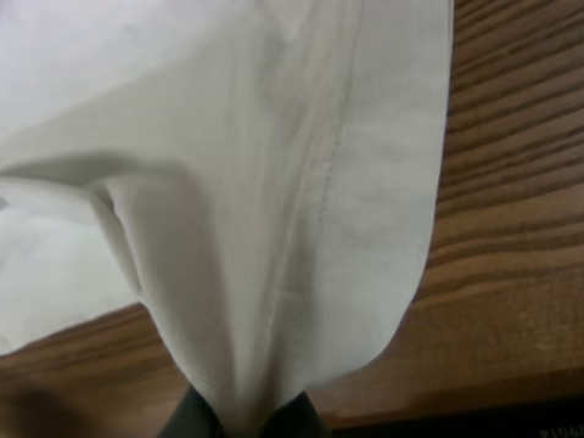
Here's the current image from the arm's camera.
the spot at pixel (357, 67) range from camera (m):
0.173
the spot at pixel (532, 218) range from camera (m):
0.193
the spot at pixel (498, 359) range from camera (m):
0.230
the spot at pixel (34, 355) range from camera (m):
0.316
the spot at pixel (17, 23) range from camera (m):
0.186
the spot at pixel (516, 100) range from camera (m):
0.173
